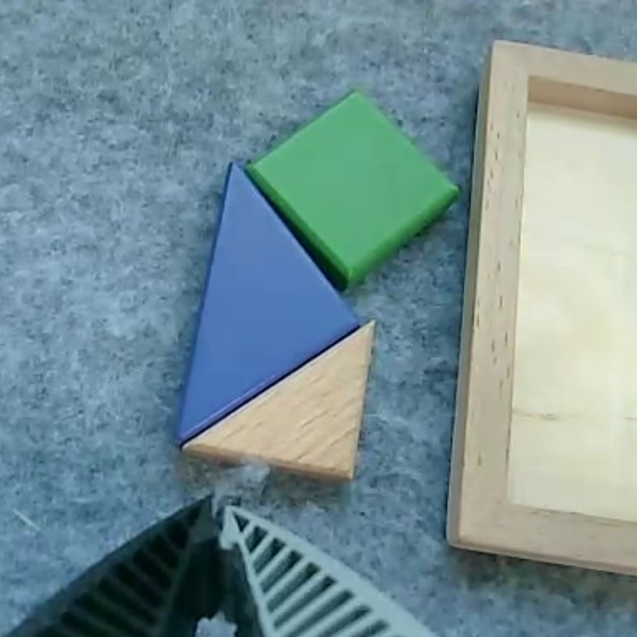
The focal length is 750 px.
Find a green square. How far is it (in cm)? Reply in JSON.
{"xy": [351, 185], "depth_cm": 16.0}
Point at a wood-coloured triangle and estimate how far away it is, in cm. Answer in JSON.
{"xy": [306, 418], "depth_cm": 14.6}
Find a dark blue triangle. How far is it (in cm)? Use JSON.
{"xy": [261, 306], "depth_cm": 15.2}
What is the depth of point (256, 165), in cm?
15.9
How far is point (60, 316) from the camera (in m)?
0.15
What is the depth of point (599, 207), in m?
0.17
